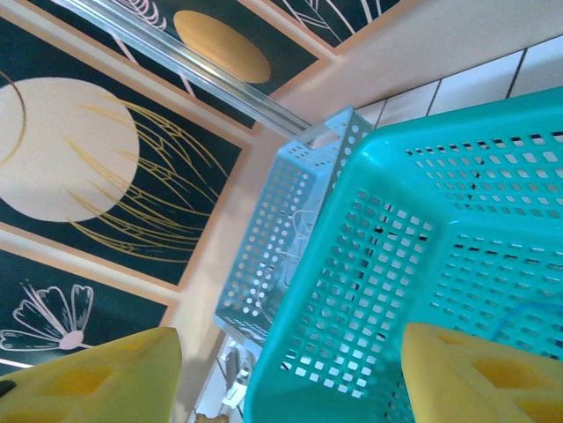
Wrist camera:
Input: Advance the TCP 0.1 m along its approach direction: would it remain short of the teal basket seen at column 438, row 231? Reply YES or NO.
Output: YES
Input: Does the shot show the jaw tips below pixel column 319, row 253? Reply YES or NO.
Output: YES
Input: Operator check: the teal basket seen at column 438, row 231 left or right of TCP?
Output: right
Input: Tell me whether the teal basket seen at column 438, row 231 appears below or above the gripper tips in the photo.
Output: above
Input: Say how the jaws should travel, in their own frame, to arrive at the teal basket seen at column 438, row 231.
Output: 0.137 m to the right, 0.077 m down, 0.201 m forward
